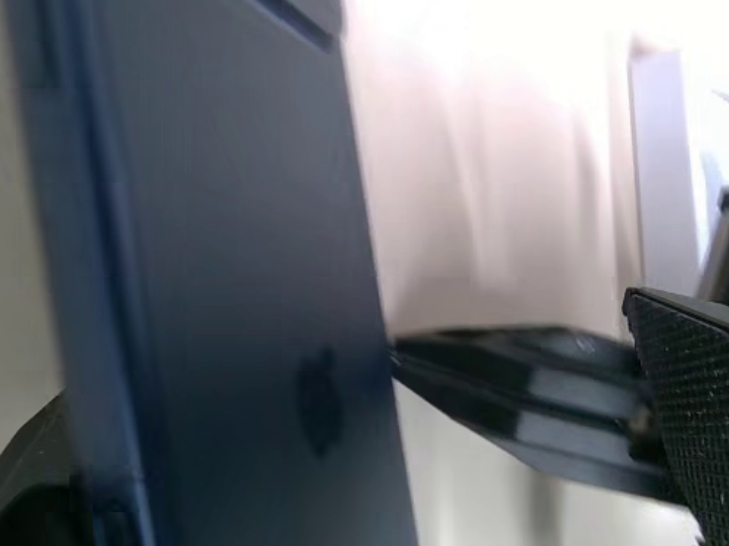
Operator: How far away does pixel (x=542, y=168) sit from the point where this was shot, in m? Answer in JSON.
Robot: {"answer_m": 0.183}
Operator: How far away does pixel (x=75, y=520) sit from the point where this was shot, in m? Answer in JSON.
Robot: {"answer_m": 0.064}
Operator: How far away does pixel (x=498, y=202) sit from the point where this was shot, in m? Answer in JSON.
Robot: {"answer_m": 0.166}
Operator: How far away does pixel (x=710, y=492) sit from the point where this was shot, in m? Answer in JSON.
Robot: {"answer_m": 0.074}
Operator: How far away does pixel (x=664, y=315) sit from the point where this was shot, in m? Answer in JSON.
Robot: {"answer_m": 0.089}
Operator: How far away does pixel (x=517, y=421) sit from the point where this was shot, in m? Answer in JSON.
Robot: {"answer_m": 0.120}
